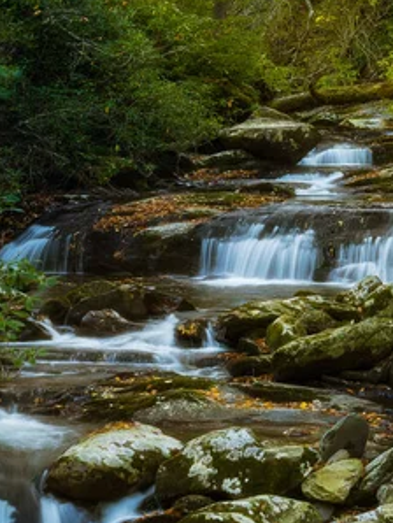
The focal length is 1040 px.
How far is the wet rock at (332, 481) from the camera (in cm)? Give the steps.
Endpoints: (303, 481), (360, 481)
Actual size ≈ 31.0 cm
Size in the image = 360 - 303 = 57 px
Distance = focal length × actual size / size in the image = 1040 × 31.0 / 57 = 565.6 cm
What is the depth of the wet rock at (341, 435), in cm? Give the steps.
Endpoints: (321, 437), (368, 437)
Actual size ≈ 27.8 cm
Size in the image = 368 - 321 = 47 px
Distance = focal length × actual size / size in the image = 1040 × 27.8 / 47 = 615.1 cm
